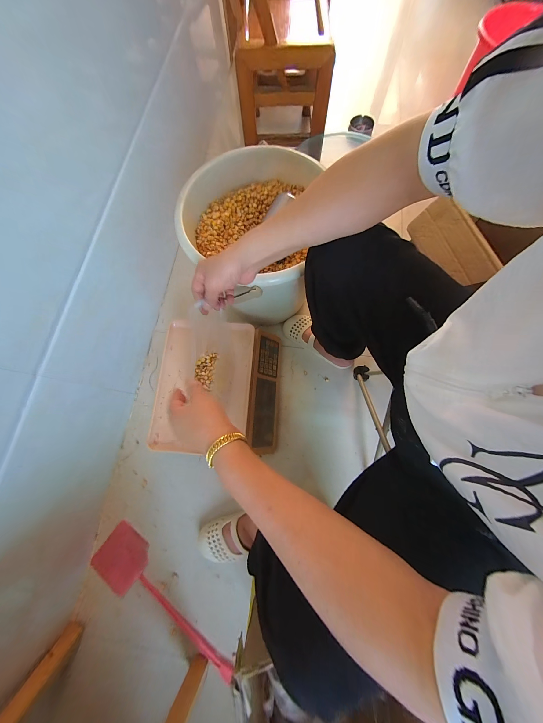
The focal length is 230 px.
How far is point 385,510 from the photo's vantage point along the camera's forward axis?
0.935 ft

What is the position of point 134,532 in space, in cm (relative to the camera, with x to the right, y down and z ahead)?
(-36.1, 45.0, 60.6)

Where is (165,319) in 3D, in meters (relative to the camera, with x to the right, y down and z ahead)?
(-0.353, -0.141, 0.768)

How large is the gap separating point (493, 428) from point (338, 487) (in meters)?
0.493

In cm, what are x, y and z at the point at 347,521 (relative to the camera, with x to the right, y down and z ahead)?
(7.4, 15.7, 22.5)

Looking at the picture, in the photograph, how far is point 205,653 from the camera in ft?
1.758

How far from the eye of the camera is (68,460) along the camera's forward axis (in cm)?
53.9

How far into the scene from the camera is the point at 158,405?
1.890ft

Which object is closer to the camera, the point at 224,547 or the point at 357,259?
the point at 357,259

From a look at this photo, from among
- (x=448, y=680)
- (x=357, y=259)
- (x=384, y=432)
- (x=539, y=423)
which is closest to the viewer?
(x=448, y=680)

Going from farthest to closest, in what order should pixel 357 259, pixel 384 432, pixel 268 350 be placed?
pixel 268 350 → pixel 384 432 → pixel 357 259

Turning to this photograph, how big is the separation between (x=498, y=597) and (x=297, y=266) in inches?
17.34

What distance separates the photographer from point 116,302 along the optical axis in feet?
2.059

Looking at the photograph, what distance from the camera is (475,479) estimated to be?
19.2cm

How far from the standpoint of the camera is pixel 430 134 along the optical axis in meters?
0.205

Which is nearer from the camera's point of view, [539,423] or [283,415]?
[539,423]

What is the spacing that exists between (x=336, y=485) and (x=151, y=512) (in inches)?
19.84

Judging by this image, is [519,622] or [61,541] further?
[61,541]

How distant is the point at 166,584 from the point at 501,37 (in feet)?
6.037

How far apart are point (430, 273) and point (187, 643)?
92.7cm

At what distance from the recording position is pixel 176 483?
63.3 cm

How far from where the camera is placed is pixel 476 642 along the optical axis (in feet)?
0.458

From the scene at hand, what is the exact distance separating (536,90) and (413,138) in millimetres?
90
